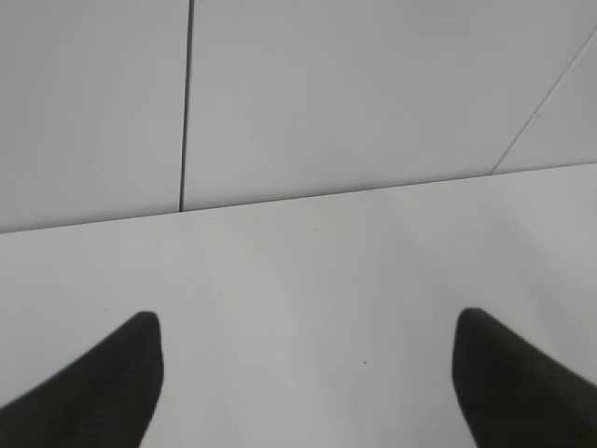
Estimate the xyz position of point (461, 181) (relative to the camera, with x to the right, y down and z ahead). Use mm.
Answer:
(208, -35, 587)

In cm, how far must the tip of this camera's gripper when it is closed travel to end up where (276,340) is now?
28.0

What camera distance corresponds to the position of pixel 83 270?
15.65 inches

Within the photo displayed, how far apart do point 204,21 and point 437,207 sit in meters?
0.341

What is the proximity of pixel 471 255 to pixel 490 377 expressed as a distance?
0.431 meters

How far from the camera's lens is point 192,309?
0.392 meters

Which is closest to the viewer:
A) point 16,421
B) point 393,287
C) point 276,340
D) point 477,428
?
point 16,421

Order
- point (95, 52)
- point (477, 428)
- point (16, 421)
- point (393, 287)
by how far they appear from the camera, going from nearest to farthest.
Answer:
point (16, 421)
point (477, 428)
point (95, 52)
point (393, 287)

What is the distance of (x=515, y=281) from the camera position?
49.0cm

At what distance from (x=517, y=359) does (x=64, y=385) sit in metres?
0.086

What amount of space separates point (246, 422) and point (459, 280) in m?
0.258

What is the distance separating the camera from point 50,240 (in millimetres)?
411

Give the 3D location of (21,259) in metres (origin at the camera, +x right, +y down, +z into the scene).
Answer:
(-0.235, 0.043, 0.393)

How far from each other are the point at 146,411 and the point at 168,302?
295 mm

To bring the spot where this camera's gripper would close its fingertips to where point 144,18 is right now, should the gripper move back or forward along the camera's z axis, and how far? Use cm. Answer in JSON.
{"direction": "forward", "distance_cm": 19.7}

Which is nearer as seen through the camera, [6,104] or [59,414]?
[59,414]

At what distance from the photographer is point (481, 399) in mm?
104

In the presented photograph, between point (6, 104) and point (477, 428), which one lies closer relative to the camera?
point (477, 428)

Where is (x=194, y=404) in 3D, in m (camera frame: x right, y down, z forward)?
(-0.077, 0.145, 0.341)

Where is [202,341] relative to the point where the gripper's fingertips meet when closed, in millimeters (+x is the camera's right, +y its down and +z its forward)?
(-81, 72, 255)

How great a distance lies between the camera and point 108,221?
17.18 inches

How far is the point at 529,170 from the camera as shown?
63.0 centimetres

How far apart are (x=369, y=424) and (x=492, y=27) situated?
14.12 inches

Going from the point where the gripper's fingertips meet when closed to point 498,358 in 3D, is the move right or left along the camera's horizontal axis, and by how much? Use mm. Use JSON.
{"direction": "right", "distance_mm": 39}

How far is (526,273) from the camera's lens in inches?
19.72

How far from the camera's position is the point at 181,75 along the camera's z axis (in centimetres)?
35.8
